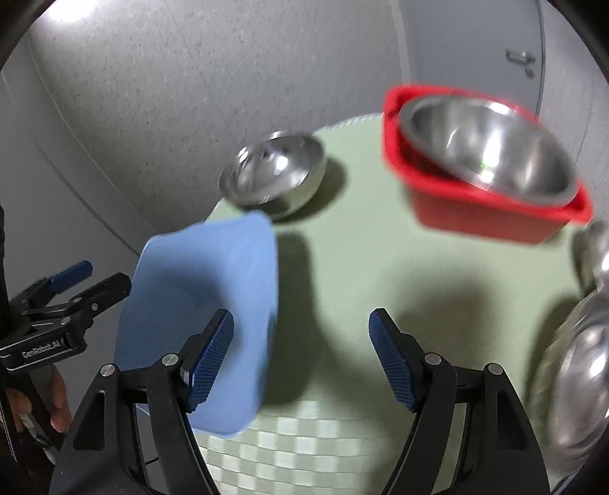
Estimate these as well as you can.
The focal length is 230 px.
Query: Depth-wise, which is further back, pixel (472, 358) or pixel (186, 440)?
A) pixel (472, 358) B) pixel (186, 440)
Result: A
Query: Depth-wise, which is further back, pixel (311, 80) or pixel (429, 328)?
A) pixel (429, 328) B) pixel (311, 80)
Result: B
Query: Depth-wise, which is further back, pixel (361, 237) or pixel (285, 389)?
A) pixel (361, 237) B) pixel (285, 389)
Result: A
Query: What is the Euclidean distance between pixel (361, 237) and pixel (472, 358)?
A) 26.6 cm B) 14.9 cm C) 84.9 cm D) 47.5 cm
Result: B
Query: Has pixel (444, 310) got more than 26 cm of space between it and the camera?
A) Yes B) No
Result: B
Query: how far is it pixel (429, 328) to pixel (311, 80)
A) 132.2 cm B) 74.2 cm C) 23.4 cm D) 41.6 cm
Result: A
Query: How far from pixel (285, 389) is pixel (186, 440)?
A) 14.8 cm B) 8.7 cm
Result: A
